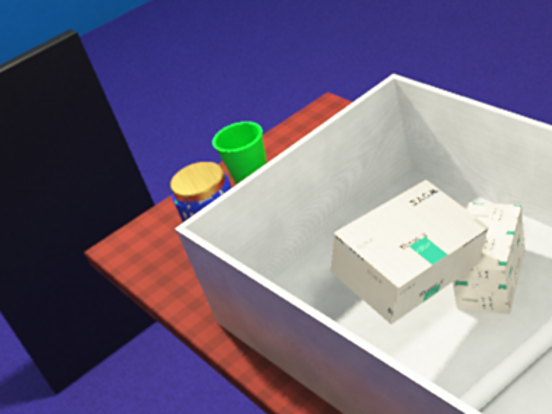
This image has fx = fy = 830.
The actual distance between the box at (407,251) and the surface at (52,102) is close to 1.440 meters.
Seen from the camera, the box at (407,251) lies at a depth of 0.909 meters.
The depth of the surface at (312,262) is 1.186 meters.
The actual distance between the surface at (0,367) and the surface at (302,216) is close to 1.756 meters.
